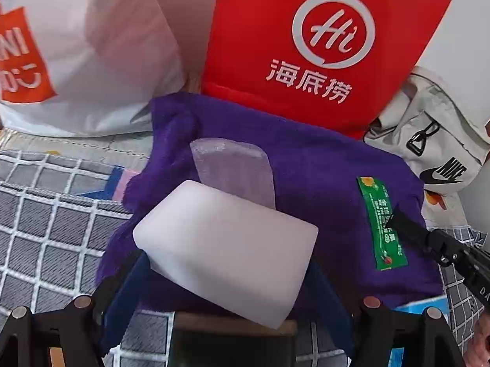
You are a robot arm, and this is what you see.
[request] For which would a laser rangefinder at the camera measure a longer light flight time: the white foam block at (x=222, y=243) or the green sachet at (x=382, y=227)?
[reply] the green sachet
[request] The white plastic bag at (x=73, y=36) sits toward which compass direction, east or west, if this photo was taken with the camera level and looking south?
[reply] east
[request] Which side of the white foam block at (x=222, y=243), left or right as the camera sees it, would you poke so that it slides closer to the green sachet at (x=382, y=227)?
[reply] left
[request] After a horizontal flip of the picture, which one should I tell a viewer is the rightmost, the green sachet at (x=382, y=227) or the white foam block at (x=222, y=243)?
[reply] the white foam block
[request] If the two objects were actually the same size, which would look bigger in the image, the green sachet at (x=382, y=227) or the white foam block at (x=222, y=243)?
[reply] the white foam block
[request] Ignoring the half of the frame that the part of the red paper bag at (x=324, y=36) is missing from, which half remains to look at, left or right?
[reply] right
